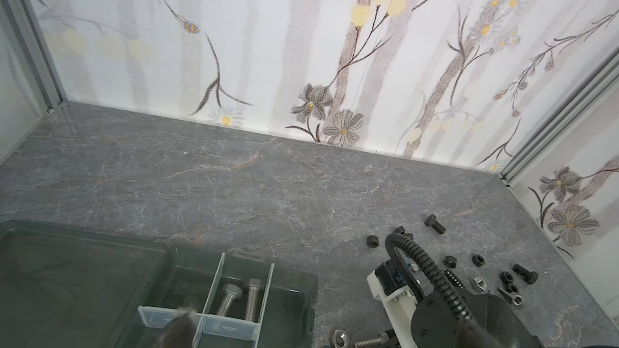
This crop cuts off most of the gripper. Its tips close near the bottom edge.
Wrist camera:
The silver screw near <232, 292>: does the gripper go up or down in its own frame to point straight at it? down
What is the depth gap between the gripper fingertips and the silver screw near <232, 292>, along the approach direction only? 18.1 cm
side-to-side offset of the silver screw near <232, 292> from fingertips 11.4 cm left
